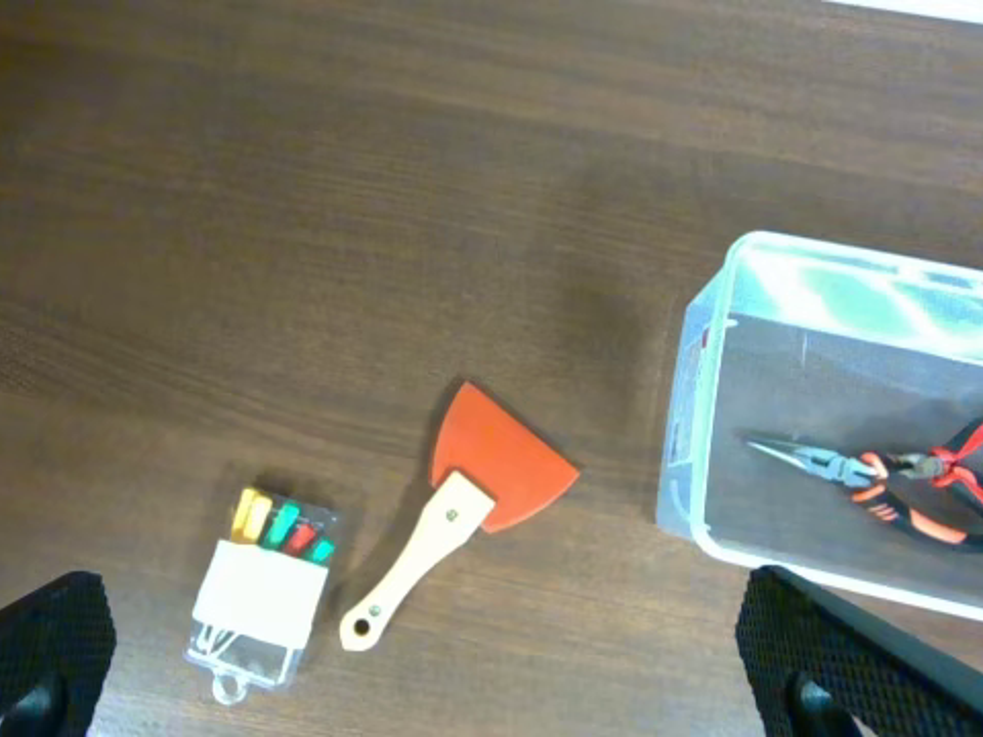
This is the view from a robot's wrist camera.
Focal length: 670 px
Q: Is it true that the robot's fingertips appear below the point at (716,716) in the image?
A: No.
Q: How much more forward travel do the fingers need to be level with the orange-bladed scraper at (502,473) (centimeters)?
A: About 29.2 cm.
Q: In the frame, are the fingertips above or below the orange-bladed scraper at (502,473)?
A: Below.
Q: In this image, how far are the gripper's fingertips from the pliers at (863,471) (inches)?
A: About 17.5 in.
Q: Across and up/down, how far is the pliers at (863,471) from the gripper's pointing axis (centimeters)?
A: 28.5 cm right / 17.9 cm down.
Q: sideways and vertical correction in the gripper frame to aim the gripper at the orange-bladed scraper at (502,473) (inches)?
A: 1.9 in right / 7.2 in down.
